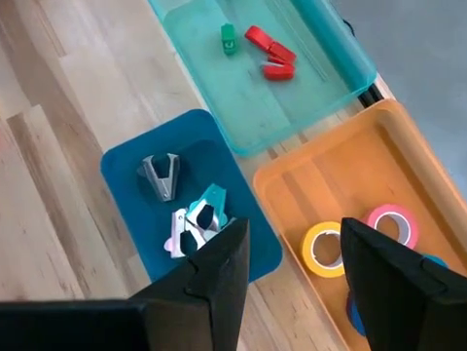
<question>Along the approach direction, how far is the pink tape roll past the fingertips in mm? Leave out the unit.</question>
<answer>230</answer>
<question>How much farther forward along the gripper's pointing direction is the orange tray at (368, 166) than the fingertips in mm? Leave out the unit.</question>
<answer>280</answer>
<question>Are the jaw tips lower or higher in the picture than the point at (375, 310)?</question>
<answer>higher</answer>
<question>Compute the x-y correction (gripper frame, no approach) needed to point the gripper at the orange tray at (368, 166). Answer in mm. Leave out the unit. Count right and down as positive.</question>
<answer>(113, 72)</answer>
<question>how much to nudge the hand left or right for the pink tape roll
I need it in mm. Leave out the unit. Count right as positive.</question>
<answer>131</answer>
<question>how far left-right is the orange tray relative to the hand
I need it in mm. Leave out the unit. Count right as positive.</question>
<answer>113</answer>
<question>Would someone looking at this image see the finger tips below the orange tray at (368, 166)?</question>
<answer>yes</answer>
